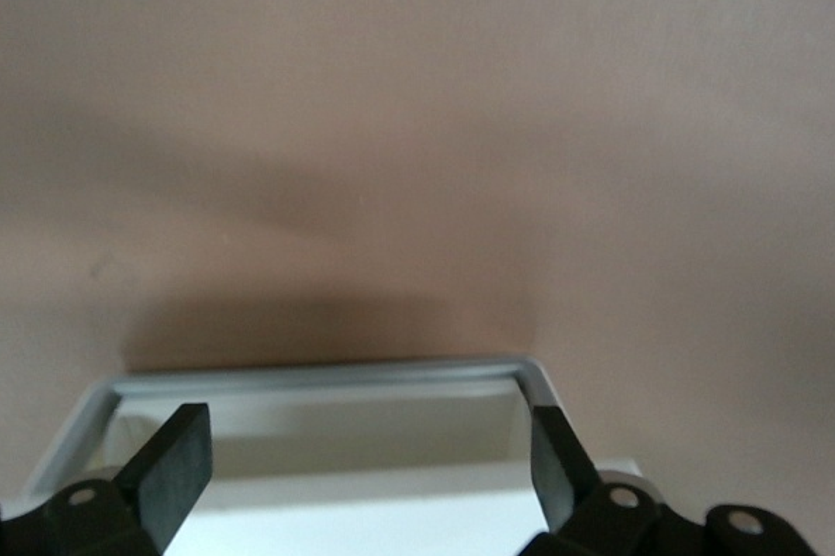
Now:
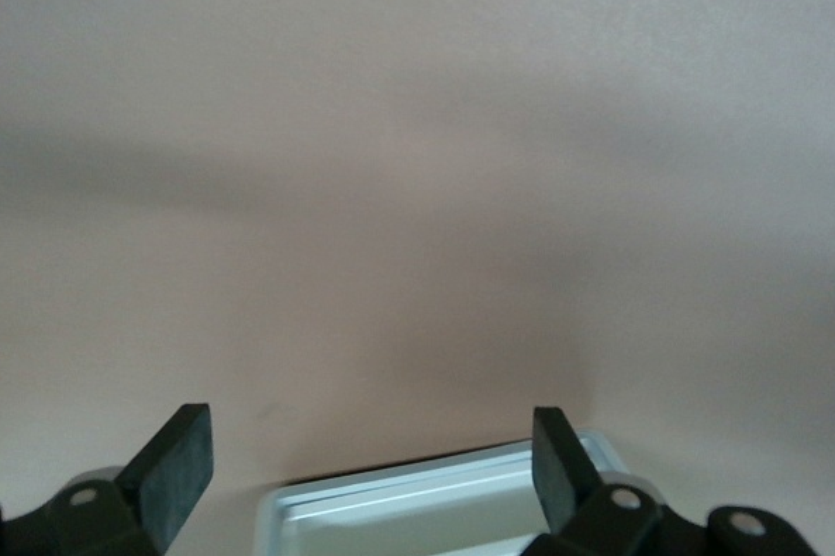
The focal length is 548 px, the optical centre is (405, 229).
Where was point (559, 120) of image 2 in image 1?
out of view
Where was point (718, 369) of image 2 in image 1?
[708, 297]
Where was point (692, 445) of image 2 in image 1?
[662, 397]
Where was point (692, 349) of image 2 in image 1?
[676, 262]
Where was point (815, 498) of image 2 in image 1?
[809, 489]
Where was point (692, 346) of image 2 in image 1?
[676, 258]
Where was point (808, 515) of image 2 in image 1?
[797, 509]
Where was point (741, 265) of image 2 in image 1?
[757, 145]
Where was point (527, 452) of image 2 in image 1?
[442, 371]
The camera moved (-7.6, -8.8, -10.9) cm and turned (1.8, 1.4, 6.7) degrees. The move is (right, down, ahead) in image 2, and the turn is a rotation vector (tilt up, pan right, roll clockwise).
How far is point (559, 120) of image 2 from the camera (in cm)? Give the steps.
Match in image 1: out of view, so can't triangulate
Depth by eye ≈ 35.4 cm
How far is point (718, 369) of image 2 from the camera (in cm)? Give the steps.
Match in image 1: (708, 297)
Lens distortion: small
Without the rotation = (708, 297) rotated by (-1.8, -1.4, -6.7) degrees = (699, 279)
Shift in y = 279 − 369 = -90 px
Pixels from centre = 279 − 229 = 50 px
Depth = (focal length × move down − pixels from centre × move ahead) ÷ shift = (548 × (-8.8) − 50 × (-10.9)) ÷ (-90) = (-4822.4 − (-545)) ÷ (-90) = -4277.4 ÷ (-90) = 47.5 cm
